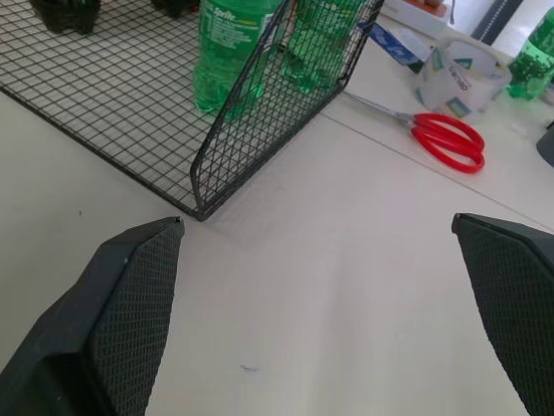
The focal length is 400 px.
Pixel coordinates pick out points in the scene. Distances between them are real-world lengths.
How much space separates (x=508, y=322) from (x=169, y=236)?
0.075m

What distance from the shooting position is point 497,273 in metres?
0.081

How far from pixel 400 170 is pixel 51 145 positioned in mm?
302

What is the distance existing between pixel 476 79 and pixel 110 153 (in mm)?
392

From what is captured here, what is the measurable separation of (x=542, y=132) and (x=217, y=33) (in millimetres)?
471

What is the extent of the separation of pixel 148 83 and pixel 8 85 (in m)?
0.109

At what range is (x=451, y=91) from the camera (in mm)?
461

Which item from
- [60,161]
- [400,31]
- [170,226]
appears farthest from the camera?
[400,31]

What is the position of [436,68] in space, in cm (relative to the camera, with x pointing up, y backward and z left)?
(16.6, -46.7, -19.0)

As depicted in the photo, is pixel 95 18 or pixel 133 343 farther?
pixel 95 18

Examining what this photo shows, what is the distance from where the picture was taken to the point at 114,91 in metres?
0.346

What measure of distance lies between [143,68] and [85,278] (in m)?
0.355

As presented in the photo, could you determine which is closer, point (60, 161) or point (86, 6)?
point (60, 161)

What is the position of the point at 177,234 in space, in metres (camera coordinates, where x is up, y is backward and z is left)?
(-0.007, -0.101, 0.025)

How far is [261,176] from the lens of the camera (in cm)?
33.1

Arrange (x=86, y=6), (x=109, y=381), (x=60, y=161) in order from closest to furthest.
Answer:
1. (x=109, y=381)
2. (x=60, y=161)
3. (x=86, y=6)

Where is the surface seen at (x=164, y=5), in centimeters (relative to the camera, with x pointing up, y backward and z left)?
(22.4, -43.5, 12.4)

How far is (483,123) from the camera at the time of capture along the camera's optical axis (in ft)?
1.633

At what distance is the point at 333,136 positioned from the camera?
393 millimetres

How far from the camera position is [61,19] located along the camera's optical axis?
36.6 centimetres

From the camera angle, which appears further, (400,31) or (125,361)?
(400,31)

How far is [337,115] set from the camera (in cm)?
41.7

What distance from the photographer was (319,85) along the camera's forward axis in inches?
16.49
